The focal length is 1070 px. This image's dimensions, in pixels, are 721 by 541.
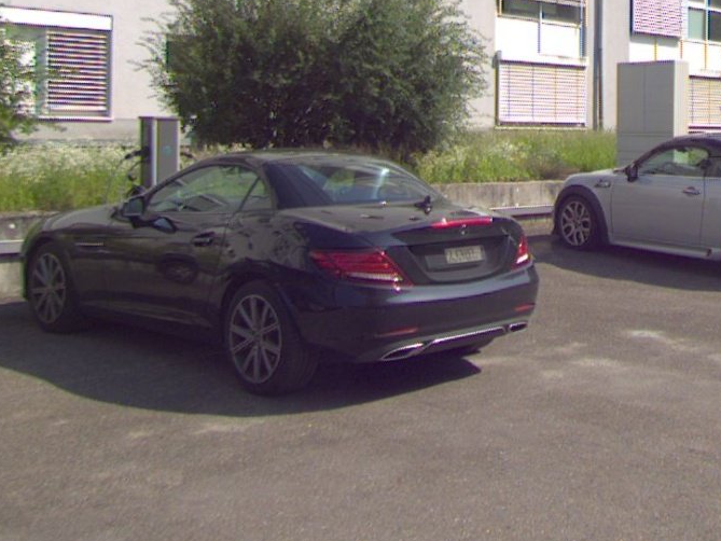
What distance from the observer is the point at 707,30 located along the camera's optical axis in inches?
990

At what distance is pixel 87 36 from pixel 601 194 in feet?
26.4

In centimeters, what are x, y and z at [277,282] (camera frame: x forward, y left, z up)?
(612, 44, -6)

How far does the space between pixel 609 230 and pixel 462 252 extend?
5.41 m

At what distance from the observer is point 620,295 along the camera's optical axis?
9.01 metres

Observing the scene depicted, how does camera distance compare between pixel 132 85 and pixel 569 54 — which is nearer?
pixel 132 85

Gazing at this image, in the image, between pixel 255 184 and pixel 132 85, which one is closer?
pixel 255 184

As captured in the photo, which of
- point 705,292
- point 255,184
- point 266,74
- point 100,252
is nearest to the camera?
point 255,184

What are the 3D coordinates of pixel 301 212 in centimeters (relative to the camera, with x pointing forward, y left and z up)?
(620, 32, 32)

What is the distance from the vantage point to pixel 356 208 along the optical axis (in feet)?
19.3

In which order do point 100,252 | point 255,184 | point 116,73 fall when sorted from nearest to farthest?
point 255,184 → point 100,252 → point 116,73

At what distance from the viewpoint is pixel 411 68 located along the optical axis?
1266 centimetres

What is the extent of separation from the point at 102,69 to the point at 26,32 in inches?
45.3

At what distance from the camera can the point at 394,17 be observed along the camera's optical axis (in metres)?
12.1

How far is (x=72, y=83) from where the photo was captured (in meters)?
15.5

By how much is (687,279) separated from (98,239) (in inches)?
212

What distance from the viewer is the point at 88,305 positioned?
7676 millimetres

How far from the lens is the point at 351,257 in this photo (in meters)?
5.81

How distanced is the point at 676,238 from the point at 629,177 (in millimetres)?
884

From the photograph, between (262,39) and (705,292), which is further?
(262,39)

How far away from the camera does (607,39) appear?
2260 centimetres

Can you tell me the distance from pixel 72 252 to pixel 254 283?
201 centimetres

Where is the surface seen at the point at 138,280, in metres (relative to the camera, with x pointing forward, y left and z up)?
(7.11, 1.37, -0.05)
